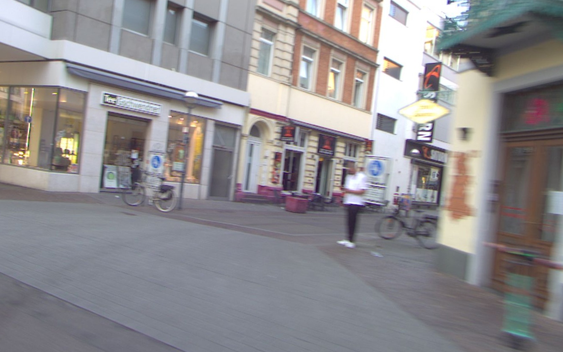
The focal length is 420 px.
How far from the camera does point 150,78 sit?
15.1m

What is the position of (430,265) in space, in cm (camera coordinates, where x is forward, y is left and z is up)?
(879, -294, -173)

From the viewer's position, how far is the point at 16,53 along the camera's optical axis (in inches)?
495

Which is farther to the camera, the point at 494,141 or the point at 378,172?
the point at 378,172

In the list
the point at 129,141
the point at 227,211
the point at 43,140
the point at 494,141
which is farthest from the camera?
the point at 129,141

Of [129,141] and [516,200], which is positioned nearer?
[516,200]

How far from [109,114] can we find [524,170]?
1247 cm

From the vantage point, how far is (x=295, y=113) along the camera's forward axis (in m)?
21.4

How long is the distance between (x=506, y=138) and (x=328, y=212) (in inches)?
555

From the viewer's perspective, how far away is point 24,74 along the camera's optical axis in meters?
13.5

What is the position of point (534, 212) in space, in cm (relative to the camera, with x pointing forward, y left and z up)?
(656, -366, -52)

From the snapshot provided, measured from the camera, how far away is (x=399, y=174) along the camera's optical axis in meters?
29.7

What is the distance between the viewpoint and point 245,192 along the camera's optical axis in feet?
65.8

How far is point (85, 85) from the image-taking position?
1353 cm

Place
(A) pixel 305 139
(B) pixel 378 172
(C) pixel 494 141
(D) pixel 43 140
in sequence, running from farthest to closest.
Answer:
(A) pixel 305 139
(D) pixel 43 140
(B) pixel 378 172
(C) pixel 494 141

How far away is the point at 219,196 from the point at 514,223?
12767 millimetres

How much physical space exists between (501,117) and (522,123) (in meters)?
0.42

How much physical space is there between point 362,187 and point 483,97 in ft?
10.2

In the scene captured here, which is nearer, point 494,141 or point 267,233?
point 494,141

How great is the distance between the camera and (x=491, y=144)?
23.9 ft

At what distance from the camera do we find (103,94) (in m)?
13.8

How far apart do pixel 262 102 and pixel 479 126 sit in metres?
13.0

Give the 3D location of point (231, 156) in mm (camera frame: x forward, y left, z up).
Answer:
(18670, 2250, 846)
